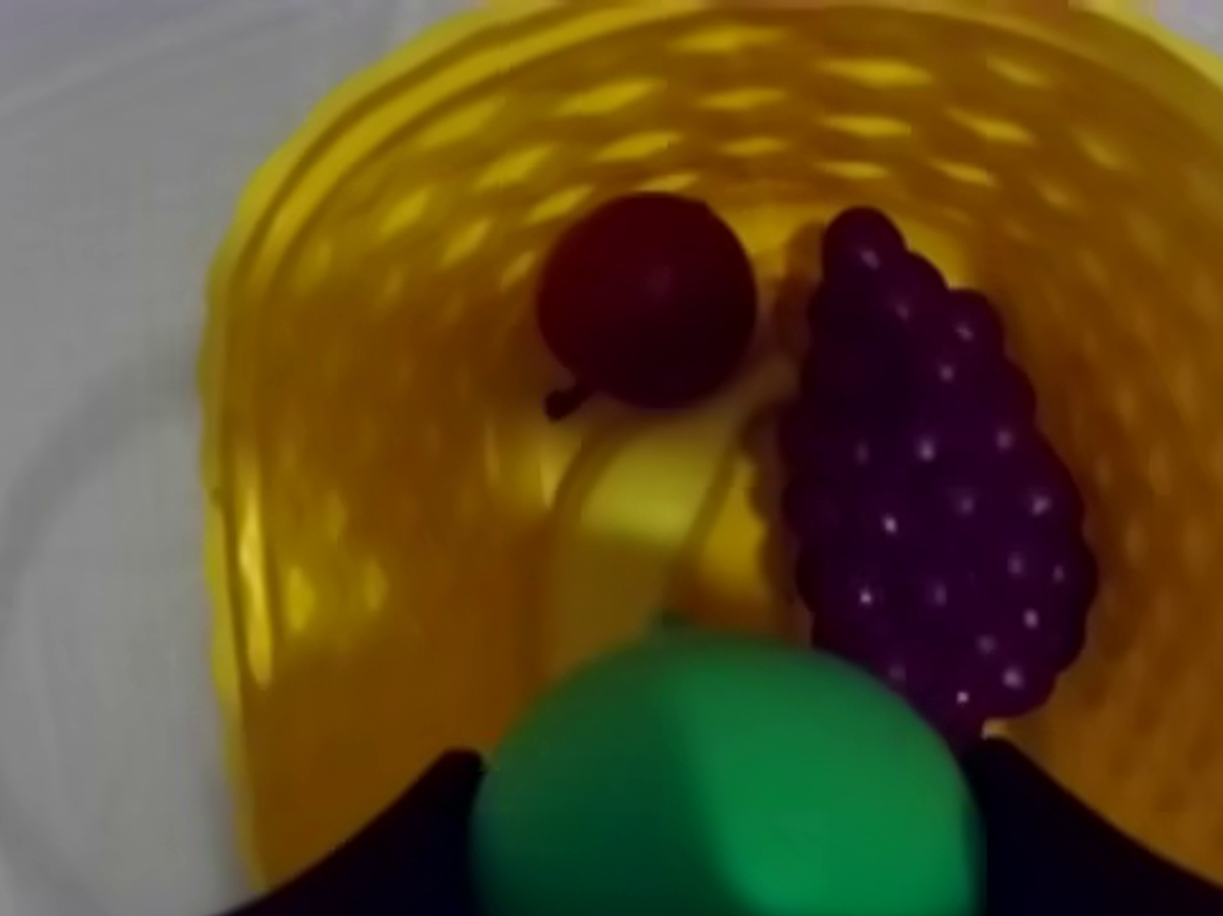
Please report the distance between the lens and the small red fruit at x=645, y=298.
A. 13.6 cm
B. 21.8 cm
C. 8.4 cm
B. 21.8 cm
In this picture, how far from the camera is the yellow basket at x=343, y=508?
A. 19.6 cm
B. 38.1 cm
A. 19.6 cm
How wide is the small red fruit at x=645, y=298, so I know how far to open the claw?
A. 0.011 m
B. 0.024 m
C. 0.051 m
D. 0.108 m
C. 0.051 m
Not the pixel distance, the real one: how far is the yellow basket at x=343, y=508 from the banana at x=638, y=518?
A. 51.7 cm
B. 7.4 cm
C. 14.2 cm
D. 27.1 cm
B. 7.4 cm
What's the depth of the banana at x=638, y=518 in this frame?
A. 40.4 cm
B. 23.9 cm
B. 23.9 cm
